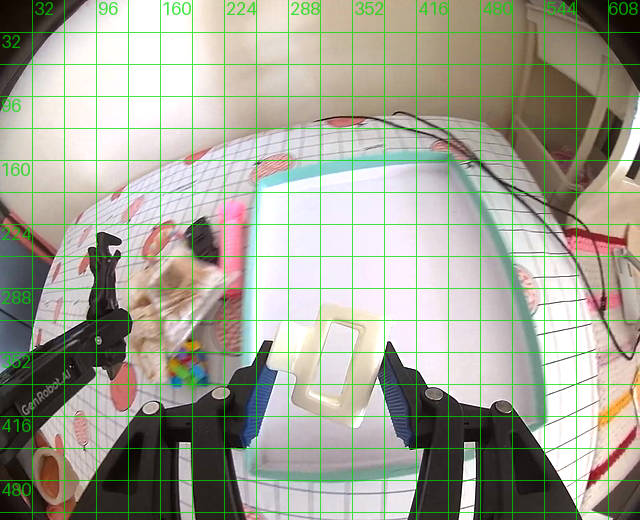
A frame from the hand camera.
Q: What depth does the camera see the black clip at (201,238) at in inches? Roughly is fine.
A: 10
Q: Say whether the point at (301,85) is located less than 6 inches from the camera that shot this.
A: No
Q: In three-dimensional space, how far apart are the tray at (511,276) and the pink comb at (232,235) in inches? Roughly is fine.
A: 10
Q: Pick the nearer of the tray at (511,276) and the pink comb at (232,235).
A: tray
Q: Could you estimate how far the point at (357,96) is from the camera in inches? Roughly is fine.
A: 14
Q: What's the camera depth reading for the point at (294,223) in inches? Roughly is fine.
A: 10
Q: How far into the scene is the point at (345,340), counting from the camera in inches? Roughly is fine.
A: 8
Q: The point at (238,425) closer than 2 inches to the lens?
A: No
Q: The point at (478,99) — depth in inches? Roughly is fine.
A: 12
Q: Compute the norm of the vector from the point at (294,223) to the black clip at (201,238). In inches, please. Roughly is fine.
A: 4
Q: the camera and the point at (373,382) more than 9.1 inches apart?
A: No
